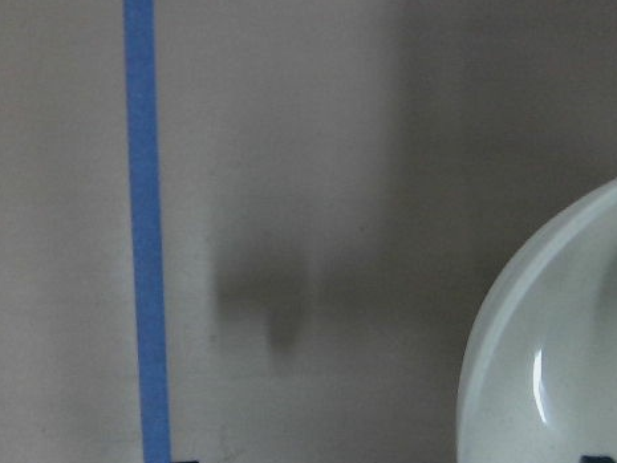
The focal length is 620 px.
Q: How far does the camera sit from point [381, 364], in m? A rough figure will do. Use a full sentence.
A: Point [381, 364] has a depth from the camera of 0.23 metres.
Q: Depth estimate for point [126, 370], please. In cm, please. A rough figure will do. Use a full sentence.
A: The distance from the camera to point [126, 370] is 23 centimetres.
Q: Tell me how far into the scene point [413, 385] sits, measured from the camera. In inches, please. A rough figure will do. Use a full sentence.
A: In camera coordinates, point [413, 385] has a depth of 9 inches.
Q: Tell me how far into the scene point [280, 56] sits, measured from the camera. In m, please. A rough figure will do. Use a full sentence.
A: From the lens, point [280, 56] is about 0.21 metres away.
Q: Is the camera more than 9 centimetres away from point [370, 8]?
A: Yes.
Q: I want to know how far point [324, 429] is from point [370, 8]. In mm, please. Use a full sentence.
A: A string stretched from point [324, 429] to point [370, 8] would measure 153 millimetres.
